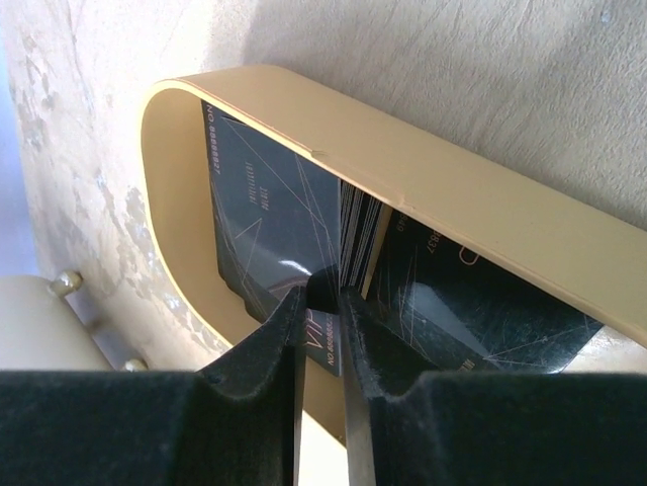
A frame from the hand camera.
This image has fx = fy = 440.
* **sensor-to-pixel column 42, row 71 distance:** 31 centimetres.
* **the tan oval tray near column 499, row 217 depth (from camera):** 9 centimetres.
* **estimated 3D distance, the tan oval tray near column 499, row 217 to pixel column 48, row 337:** 46 centimetres.
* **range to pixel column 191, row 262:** 19 centimetres.
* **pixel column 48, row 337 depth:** 42 centimetres.
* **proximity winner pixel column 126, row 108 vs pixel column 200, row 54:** Pixel column 200, row 54.
